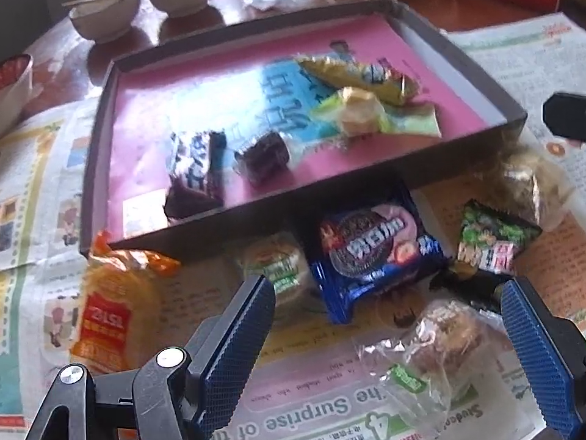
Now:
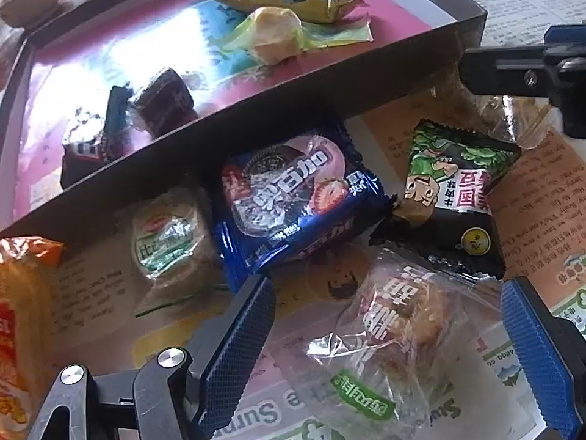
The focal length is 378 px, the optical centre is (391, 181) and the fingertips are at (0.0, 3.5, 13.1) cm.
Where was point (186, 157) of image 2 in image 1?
[291, 208]
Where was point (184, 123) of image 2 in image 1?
[290, 181]
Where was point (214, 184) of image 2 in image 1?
[310, 230]
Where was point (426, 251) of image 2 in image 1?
[469, 297]
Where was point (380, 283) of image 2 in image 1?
[430, 310]
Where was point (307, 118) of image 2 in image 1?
[383, 188]
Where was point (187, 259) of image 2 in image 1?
[294, 287]
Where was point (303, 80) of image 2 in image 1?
[387, 162]
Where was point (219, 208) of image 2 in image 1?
[313, 250]
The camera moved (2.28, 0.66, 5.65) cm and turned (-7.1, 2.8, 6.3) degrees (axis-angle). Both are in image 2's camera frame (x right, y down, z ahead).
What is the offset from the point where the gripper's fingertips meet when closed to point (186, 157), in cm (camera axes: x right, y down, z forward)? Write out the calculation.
Match in image 1: (291, 208)
Lens distortion: too large to triangulate
Depth by eye ≈ 14.3 cm
Right of the camera ≈ -8.7 cm
Down from the camera ≈ -1.0 cm
Offset = (right, down, depth) - fingertips = (-8.7, -1.0, 14.3) - (0.0, 3.5, 13.1) = (-8.7, -4.5, 1.2) cm
Would closing now pinch that exact spot? no
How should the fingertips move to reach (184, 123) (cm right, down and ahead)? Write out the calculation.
Match in image 1: (290, 181)
Lens distortion: too large to triangulate
Depth by eye ≈ 17.3 cm
Right of the camera ≈ -10.7 cm
Down from the camera ≈ -3.0 cm
Offset = (right, down, depth) - fingertips = (-10.7, -3.0, 17.3) - (0.0, 3.5, 13.1) = (-10.7, -6.5, 4.2) cm
Would closing now pinch that exact spot? no
